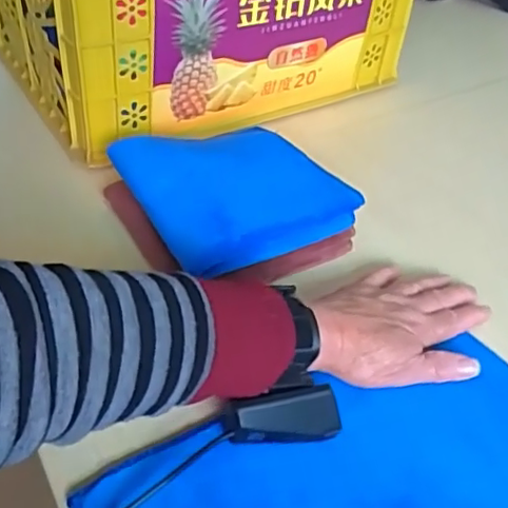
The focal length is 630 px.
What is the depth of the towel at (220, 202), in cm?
56.3
